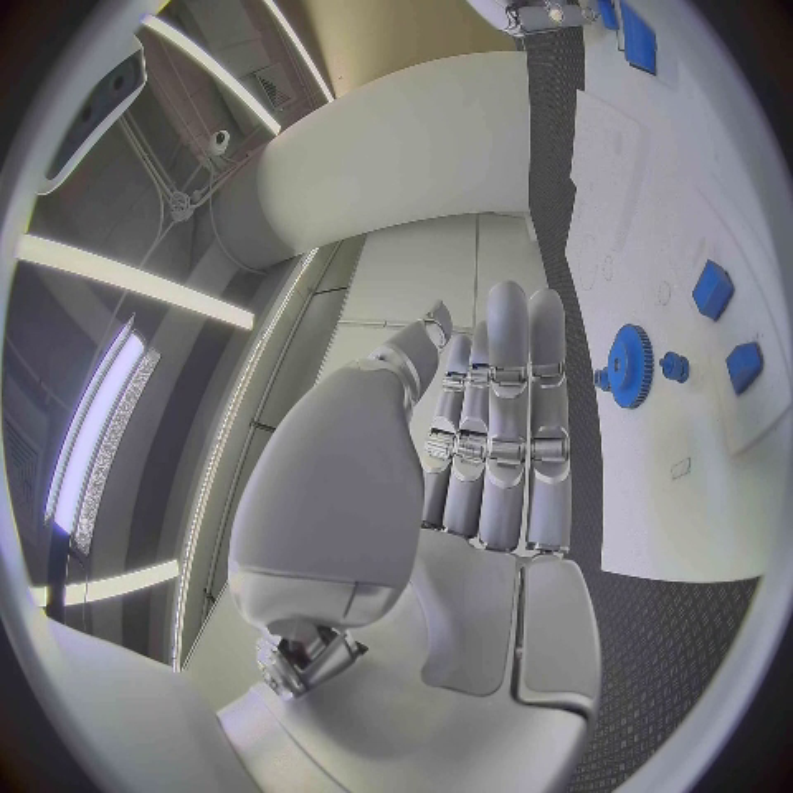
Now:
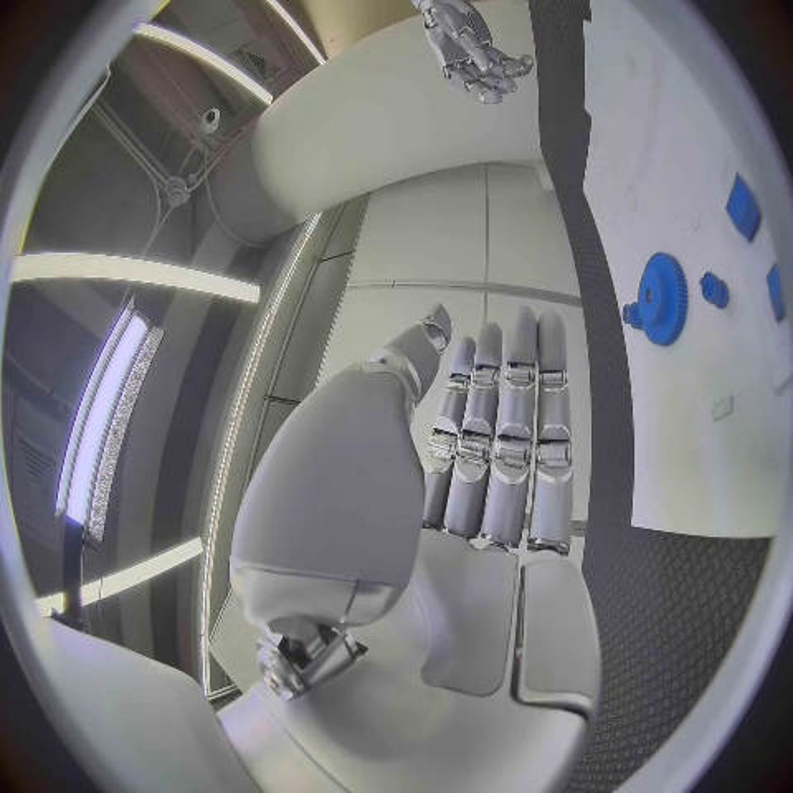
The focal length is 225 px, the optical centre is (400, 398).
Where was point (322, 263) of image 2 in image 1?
[317, 296]
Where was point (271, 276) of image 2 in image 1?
[266, 304]
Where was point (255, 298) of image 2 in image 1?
[248, 324]
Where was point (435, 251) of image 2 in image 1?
[426, 295]
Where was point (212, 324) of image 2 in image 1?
[202, 346]
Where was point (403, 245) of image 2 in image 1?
[396, 287]
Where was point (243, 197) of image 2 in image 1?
[245, 222]
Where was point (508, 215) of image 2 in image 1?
[496, 263]
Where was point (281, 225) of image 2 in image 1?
[279, 254]
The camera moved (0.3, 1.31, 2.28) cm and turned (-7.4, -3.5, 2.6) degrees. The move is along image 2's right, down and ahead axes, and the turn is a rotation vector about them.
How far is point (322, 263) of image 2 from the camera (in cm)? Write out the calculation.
Match in image 1: (317, 296)
Lens distortion: too large to triangulate
Depth by eye: about 172.9 cm
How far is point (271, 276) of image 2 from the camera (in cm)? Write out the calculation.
Match in image 1: (266, 304)
Lens distortion: too large to triangulate
Depth by eye: about 141.3 cm
